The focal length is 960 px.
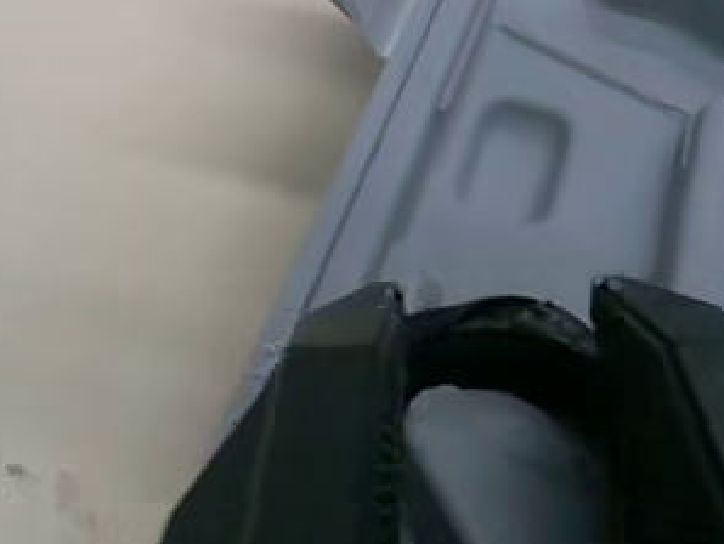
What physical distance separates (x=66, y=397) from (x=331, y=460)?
64mm

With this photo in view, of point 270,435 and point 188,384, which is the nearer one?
point 270,435

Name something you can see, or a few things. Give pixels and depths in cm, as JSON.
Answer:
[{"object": "black roll", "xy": [504, 333], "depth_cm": 10.9}]

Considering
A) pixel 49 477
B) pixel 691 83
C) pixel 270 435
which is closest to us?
pixel 270 435

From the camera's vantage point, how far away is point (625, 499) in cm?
9.1

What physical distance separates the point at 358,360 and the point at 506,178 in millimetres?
54

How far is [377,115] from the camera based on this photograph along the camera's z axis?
0.12 m

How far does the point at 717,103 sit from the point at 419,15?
0.04 m

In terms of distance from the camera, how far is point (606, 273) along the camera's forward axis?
0.395 ft

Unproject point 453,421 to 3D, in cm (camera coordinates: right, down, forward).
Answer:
(1.0, 1.7, 10.6)

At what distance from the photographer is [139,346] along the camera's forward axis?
0.417 ft

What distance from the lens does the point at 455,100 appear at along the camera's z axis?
13.2 centimetres

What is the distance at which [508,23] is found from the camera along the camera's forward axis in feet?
0.47

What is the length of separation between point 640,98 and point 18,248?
0.09 m

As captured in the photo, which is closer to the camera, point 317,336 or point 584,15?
point 317,336

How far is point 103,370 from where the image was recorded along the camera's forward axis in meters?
0.12

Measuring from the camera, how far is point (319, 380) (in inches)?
3.13

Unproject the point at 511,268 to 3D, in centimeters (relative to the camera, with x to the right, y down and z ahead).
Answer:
(1.9, 0.0, 11.9)
